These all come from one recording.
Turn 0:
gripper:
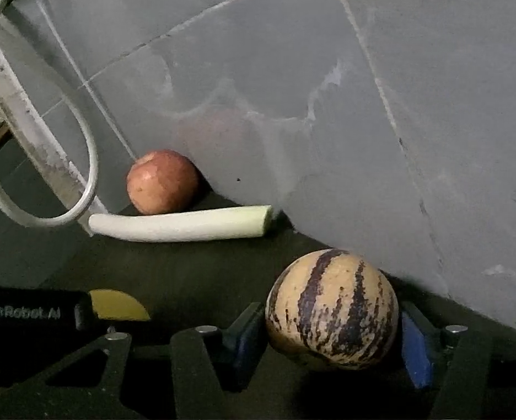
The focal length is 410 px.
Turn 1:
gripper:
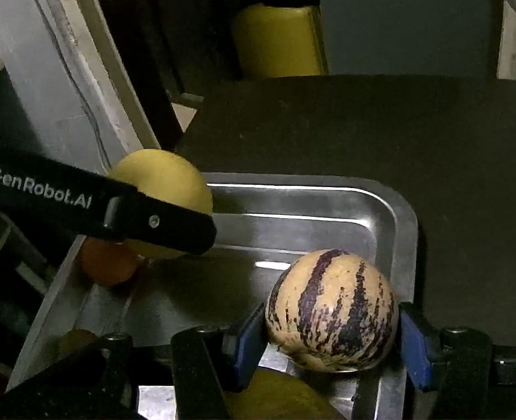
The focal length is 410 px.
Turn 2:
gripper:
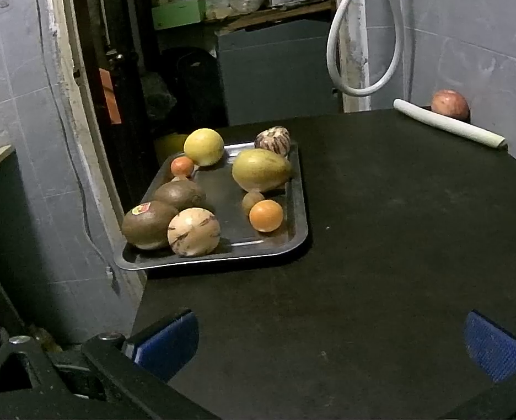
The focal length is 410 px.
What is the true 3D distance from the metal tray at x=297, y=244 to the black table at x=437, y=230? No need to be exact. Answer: 144 mm
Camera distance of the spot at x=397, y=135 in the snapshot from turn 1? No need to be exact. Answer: It's about 261 mm away.
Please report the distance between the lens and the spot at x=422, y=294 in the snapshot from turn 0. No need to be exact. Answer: Around 172 mm.
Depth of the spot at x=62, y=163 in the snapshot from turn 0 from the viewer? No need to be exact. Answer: About 638 mm from the camera.
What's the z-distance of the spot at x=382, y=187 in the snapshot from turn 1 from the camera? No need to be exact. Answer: 214 mm.
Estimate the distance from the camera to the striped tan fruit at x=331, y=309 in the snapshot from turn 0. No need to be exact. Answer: That's 118 mm.
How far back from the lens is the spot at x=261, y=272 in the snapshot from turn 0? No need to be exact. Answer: About 243 mm.
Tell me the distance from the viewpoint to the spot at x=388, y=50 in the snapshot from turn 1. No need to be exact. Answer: The camera is 924 mm from the spot at x=388, y=50 in the snapshot from turn 1.
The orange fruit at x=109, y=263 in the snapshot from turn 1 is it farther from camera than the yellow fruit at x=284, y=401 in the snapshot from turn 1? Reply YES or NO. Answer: YES
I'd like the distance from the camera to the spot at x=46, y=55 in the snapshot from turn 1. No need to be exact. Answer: Depth: 678 mm.
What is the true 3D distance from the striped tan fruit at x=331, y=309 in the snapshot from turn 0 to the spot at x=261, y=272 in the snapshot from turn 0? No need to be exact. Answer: Estimated: 127 mm.
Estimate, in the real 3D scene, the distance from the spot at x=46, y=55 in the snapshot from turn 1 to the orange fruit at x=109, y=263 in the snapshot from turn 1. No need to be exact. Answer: roughly 650 mm
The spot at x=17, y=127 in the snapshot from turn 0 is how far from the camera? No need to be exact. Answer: The depth is 591 mm.
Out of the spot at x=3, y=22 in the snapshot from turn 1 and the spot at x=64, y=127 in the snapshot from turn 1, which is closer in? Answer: Pretty sure it's the spot at x=3, y=22 in the snapshot from turn 1.
